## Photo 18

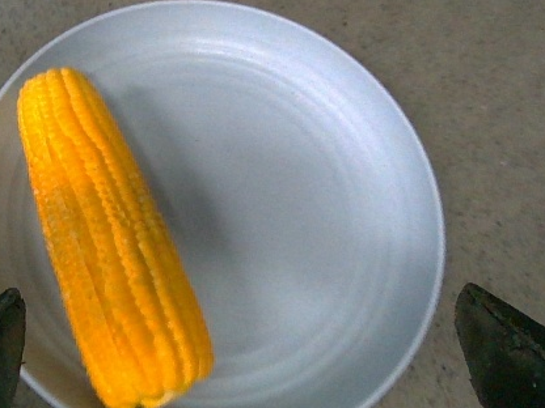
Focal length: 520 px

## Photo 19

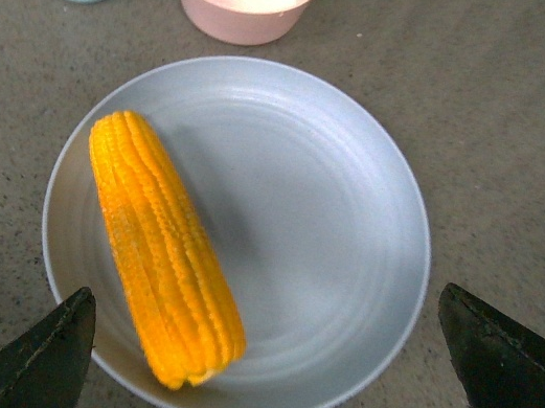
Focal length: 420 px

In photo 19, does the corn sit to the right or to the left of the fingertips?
left

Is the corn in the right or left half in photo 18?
left

